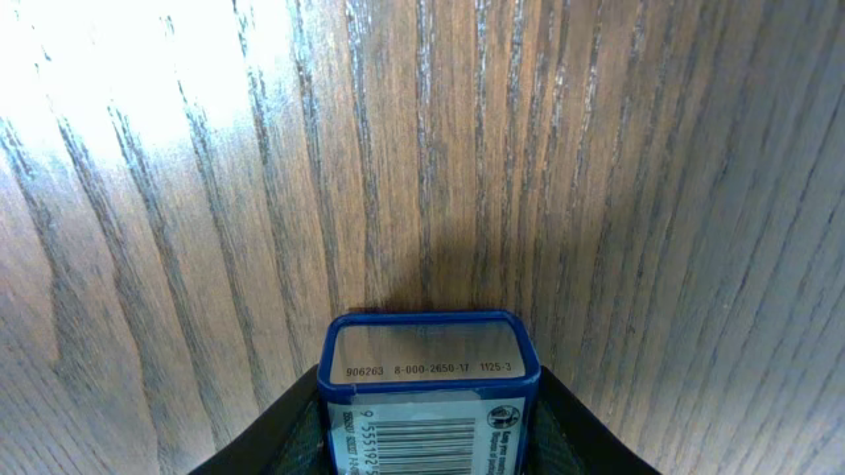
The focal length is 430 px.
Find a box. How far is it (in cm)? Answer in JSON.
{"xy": [429, 375], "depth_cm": 7.5}
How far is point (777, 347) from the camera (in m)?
0.102
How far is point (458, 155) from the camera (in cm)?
7.7
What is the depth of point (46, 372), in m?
0.099
